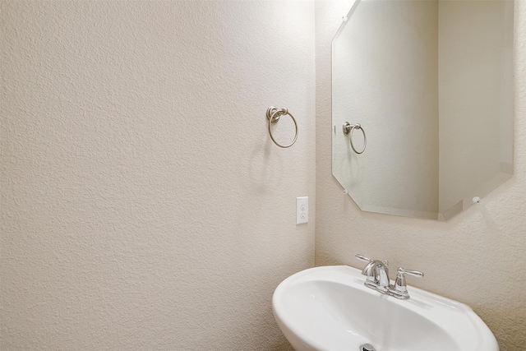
### What is the depth separation between the chrome faucet @ x=382, y=278 and the chrome towel ring @ x=275, y=117, the farther of the two?
6.6 in

### What is the depth separation between the faucet handle @ x=402, y=284 and the spot at x=247, y=11, the farther of the two?
6.4 in

### From this vantage point, how far off is the spot at x=122, y=19?
33.9 in

### What distance is the spot at x=163, y=216 from the camera at?
36.4 in

### Give me the depth of the spot at x=131, y=254.
34.3 in

### distance the faucet handle @ x=402, y=284 and the chrome faucet @ x=382, y=278
2.4 in

